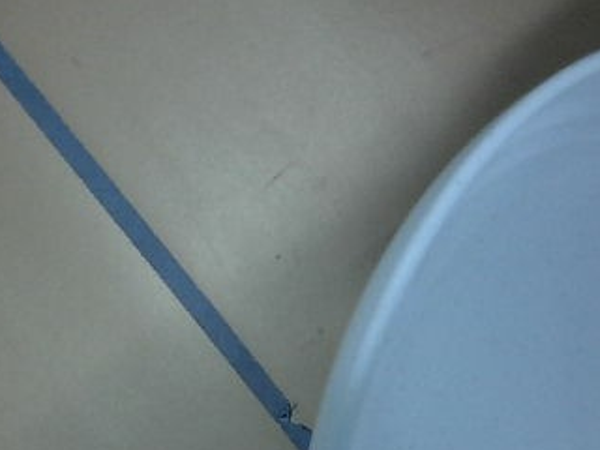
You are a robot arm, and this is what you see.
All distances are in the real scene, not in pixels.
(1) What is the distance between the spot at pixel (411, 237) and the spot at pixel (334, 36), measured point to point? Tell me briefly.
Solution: Roughly 13.7 centimetres.
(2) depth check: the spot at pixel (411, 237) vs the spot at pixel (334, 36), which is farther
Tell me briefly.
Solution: I think the spot at pixel (334, 36).
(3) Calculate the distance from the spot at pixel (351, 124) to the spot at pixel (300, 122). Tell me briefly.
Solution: Straight line: 1.9 centimetres.
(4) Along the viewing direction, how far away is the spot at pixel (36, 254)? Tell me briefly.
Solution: Its depth is about 34.6 centimetres.
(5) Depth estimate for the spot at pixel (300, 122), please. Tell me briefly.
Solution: The spot at pixel (300, 122) sits about 32.3 centimetres away.
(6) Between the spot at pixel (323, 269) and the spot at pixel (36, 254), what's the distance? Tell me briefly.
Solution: My estimate is 11.7 centimetres.
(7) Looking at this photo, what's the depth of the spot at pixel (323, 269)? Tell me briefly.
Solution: Close to 33.3 centimetres.
